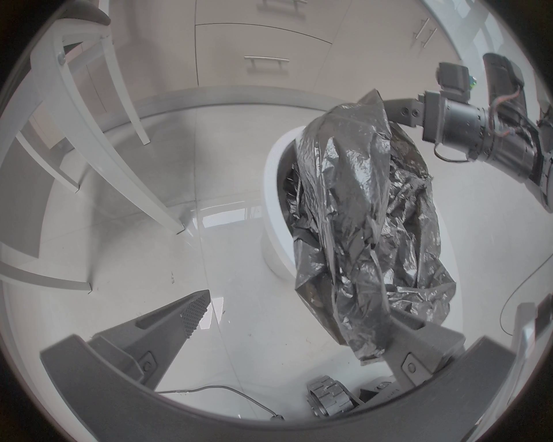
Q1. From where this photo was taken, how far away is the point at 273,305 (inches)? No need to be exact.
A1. approx. 12 in

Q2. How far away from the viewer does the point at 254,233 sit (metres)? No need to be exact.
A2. approx. 0.36 m

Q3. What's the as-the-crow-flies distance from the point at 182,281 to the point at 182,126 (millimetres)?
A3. approx. 526 mm

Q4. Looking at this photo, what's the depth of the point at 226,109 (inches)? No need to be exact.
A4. approx. 20 in

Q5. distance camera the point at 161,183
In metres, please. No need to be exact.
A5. approx. 0.35 m

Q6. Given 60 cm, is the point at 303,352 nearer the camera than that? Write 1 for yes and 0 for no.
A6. 1

